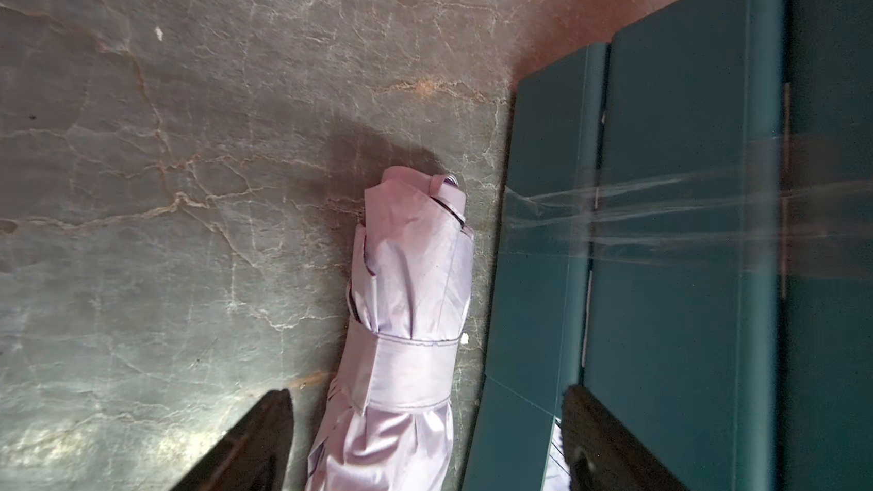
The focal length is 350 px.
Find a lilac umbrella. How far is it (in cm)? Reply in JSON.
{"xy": [382, 447], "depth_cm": 14.7}
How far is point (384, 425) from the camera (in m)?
0.150
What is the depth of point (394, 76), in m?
0.220
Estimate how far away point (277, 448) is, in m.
0.087
